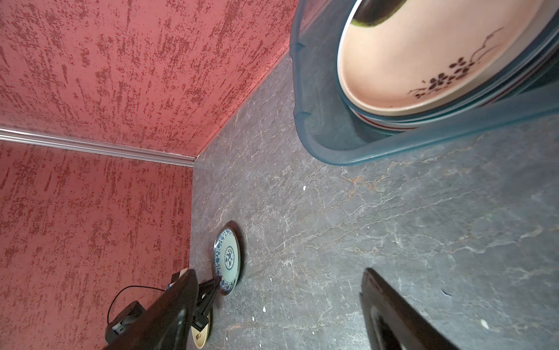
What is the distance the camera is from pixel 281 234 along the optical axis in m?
0.372

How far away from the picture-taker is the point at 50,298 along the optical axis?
57.5 centimetres

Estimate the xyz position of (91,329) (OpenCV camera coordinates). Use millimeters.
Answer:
(-570, 462, 605)

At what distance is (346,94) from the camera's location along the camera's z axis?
237 mm

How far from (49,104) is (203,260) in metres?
0.602

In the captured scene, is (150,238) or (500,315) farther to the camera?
(150,238)

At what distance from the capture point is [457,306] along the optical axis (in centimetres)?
17.5

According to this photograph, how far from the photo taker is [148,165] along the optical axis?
839 mm

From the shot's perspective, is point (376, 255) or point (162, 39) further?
point (162, 39)

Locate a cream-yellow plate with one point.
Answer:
[201,336]

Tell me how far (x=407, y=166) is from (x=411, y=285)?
0.118m

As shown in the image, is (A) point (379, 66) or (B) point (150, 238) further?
(B) point (150, 238)

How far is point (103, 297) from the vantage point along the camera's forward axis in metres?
0.641

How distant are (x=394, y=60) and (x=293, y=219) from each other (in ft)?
0.847

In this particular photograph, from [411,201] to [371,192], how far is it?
1.74 inches

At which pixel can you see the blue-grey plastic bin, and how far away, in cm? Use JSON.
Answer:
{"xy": [362, 157], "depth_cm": 17.2}

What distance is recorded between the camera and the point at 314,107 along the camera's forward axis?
34.2 centimetres

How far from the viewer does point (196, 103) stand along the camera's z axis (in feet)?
1.953

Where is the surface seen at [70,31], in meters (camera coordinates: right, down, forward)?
(-0.387, -0.244, 0.368)
